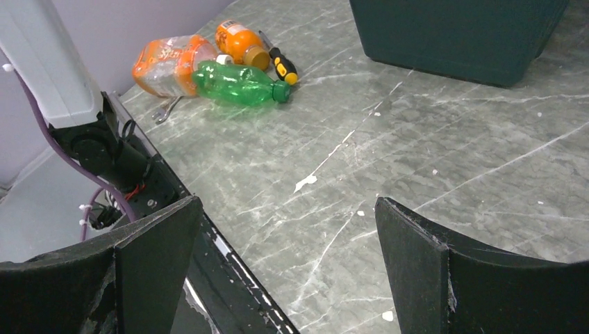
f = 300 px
the depth at pixel (x=98, y=51), in centimeters? Digits only.
Answer:
61.2
Quick one: pixel (x=296, y=202) nearer the lens than pixel (x=239, y=97)? Write 1 for yes and 0 for no.
Answer:
1
I'd like the distance from the camera to pixel (x=511, y=93). Measure in centimeters. Digits only.
Answer:
35.5
quick q: pixel (x=464, y=309) under 15 cm from the cam? Write 1 for yes and 0 for no.
Answer:
1
Let me know whether pixel (x=69, y=142) is farther from the camera than 20 cm. Write 1 for yes and 0 for no.
Answer:
1
Depth of pixel (x=264, y=153) from the viewer, in centimeters? Digits only.
Answer:
43.5
Based on this photo, what's the distance between pixel (x=239, y=97) and pixel (x=264, y=153), in centimeters? Digits only.
Answer:
10.7
Between pixel (x=98, y=51) and pixel (x=464, y=309), what's the distance, in centimeters? Digits only.
Answer:
75.4
